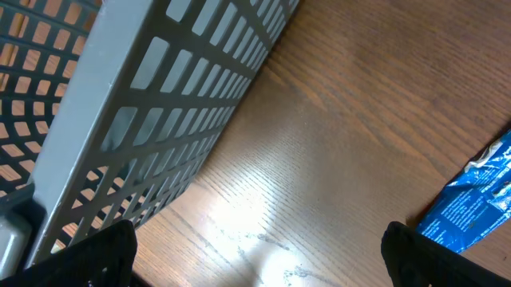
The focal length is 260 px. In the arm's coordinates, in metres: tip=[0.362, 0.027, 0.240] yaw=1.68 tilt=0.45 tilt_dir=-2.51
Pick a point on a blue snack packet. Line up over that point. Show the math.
Blue snack packet: pixel (471, 210)
Where the gripper would land: (300, 156)
Error right in the image ≈ 0.184 m
Error up in the image ≈ -0.047 m
Image right, in the arm's axes = (cos(yaw), sin(yaw)) = (cos(1.68), sin(1.68)) = (-0.109, 0.994)
Image up, in the arm's axes = (-sin(yaw), cos(yaw)) = (-0.994, -0.109)
Move = error right × image right + error up × image up = 0.184 × (-0.109, 0.994) + (-0.047) × (-0.994, -0.109) = (0.027, 0.188) m
New position = tip + move = (0.362, 0.027) + (0.027, 0.188) = (0.389, 0.215) m
Length of the move = √(0.027² + 0.188²) = 0.190 m
Lined up already (within 0.02 m)? 0.190 ≥ 0.02, so no
